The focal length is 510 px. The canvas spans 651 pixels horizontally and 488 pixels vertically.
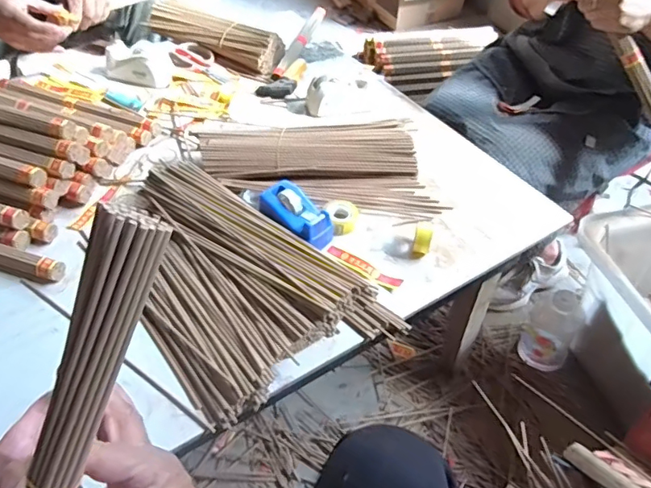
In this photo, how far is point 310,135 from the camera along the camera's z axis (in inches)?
29.39

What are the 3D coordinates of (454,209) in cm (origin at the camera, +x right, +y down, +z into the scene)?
(18.6, -4.9, 73.5)

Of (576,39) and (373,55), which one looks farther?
(373,55)

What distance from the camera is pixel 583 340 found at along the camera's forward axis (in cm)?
104.9

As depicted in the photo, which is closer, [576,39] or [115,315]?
[115,315]

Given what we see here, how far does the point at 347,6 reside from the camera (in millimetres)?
2123

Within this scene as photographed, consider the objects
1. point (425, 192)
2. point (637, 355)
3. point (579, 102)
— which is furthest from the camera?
point (579, 102)

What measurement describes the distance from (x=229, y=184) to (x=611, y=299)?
683 millimetres

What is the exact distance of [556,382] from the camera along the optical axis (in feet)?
3.408

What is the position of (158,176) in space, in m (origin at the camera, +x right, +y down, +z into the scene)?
(-0.219, -0.088, 0.667)

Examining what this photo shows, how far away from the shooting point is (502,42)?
107.2 cm

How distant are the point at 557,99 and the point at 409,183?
0.388 m

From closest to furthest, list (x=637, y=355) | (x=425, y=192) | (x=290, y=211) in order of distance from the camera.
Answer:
(x=290, y=211), (x=425, y=192), (x=637, y=355)

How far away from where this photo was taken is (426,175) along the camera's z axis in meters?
0.772

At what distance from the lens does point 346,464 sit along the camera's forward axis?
48.2cm

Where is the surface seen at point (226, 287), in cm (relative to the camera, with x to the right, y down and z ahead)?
(-11.6, 5.1, 59.9)

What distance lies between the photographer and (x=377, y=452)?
0.447 m

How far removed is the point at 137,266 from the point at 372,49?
1121 mm

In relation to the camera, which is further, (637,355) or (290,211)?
(637,355)

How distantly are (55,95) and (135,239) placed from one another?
0.781 m

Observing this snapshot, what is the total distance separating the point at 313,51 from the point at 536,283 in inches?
26.93

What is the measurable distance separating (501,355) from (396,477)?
0.697 meters

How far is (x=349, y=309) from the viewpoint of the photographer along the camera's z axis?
60.5 cm
